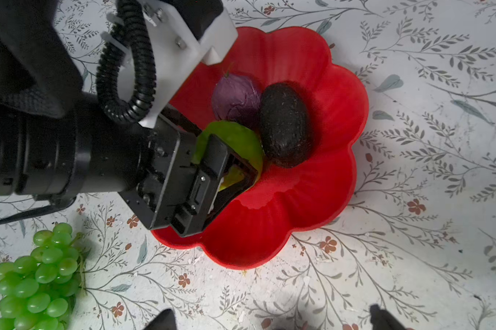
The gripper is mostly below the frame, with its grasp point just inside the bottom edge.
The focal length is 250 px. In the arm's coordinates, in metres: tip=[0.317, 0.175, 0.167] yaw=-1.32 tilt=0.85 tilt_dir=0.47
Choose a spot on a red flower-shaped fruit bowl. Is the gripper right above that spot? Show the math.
Red flower-shaped fruit bowl: pixel (296, 199)
Going straight down, the gripper lands at: (312, 297)
Error right in the image: about -0.011 m
Error up in the image: about 0.090 m
Image right, in the arm's axes = (cos(yaw), sin(yaw)) = (cos(-1.32), sin(-1.32)) = (0.248, -0.969)
Image up, in the arm's axes = (-sin(yaw), cos(yaw)) = (0.969, 0.248)
Move = error right * image right + error up * image up = -0.011 * (0.248, -0.969) + 0.090 * (0.969, 0.248) = (0.084, 0.033) m
Goal = tip + move = (0.317, 0.175) + (0.084, 0.033) = (0.401, 0.208) m
Distance to move = sqrt(0.084^2 + 0.033^2) = 0.090 m
Lined up (within 0.02 m)? 0.090 >= 0.02, so no
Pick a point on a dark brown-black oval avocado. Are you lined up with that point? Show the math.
Dark brown-black oval avocado: pixel (284, 118)
Going straight down, the gripper lands at: (312, 297)
Error right in the image: about -0.013 m
Error up in the image: about 0.152 m
Image right, in the arm's axes = (cos(yaw), sin(yaw)) = (cos(-1.32), sin(-1.32)) = (0.248, -0.969)
Image up, in the arm's axes = (-sin(yaw), cos(yaw)) = (0.969, 0.248)
Move = error right * image right + error up * image up = -0.013 * (0.248, -0.969) + 0.152 * (0.969, 0.248) = (0.144, 0.050) m
Goal = tip + move = (0.317, 0.175) + (0.144, 0.050) = (0.461, 0.225) m
Distance to move = sqrt(0.144^2 + 0.050^2) = 0.152 m
Lined up (within 0.02 m)? 0.152 >= 0.02, so no
